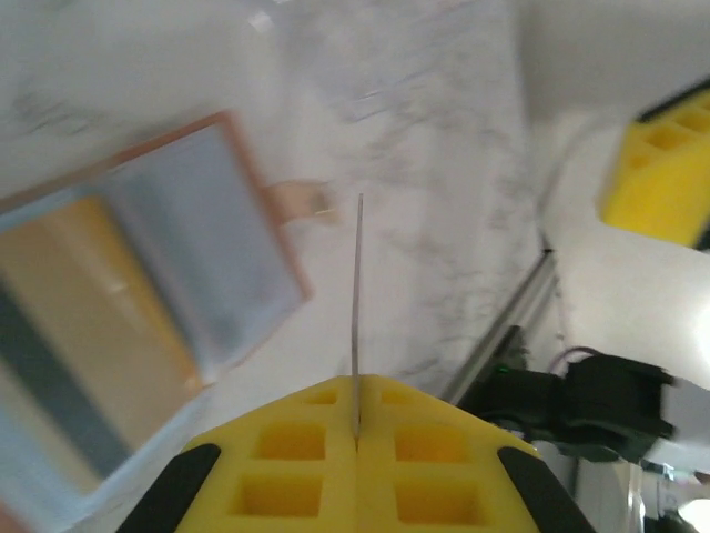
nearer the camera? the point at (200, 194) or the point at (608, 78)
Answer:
The point at (200, 194).
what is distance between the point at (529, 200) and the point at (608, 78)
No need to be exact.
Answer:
Approximately 18 centimeters.
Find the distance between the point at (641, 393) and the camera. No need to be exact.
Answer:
Approximately 36 centimeters.
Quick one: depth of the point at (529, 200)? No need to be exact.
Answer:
Approximately 58 centimeters.
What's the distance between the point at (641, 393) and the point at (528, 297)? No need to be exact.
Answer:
Approximately 22 centimeters.
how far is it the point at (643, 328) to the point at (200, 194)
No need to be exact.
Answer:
Approximately 69 centimeters.
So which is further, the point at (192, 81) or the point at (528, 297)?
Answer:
The point at (528, 297).
